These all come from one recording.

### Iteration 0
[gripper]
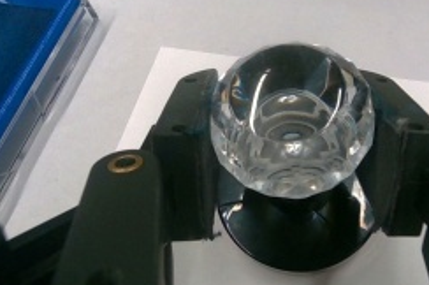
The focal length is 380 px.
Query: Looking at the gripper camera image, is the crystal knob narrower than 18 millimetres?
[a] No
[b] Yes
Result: [a] No

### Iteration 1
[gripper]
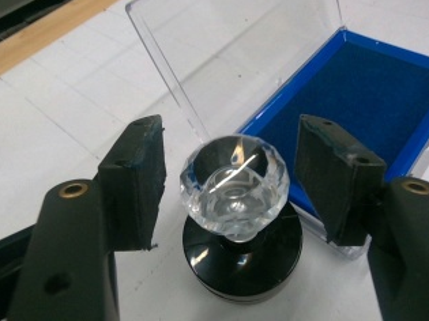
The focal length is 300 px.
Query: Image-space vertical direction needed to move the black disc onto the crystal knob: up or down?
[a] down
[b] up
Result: [b] up
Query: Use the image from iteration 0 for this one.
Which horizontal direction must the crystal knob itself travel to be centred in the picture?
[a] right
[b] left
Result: [b] left
